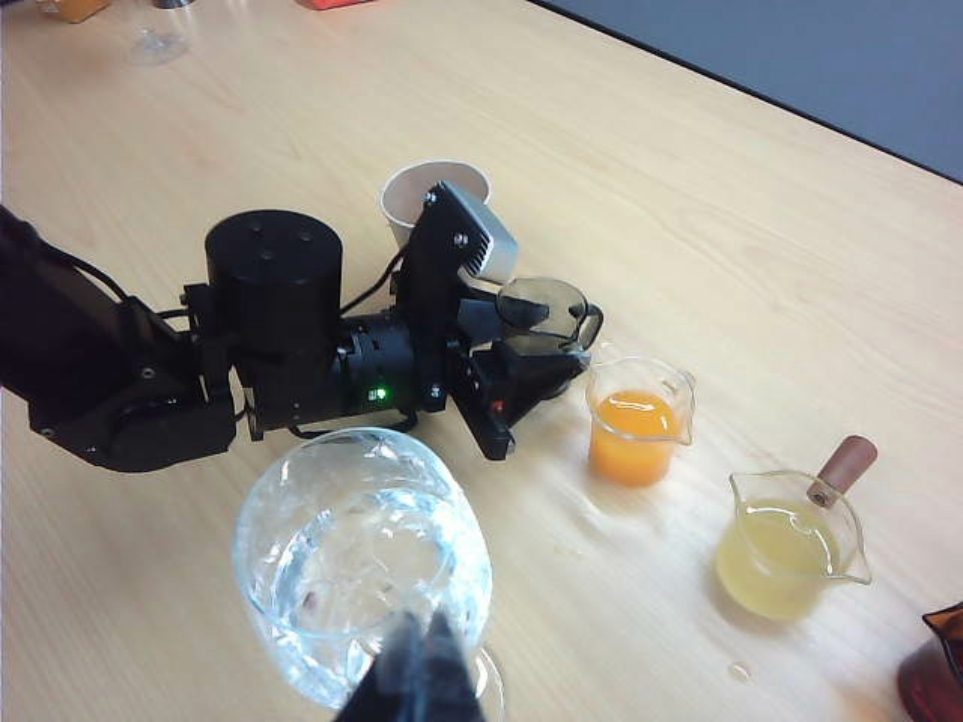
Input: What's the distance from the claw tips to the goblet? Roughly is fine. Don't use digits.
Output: Twelve centimetres.
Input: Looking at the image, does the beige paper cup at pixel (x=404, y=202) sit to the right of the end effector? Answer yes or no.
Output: No.
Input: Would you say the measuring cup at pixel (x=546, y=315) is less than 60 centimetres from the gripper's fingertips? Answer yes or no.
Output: Yes.
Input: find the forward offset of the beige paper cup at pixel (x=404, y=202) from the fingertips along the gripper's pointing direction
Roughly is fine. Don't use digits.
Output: Forty centimetres.
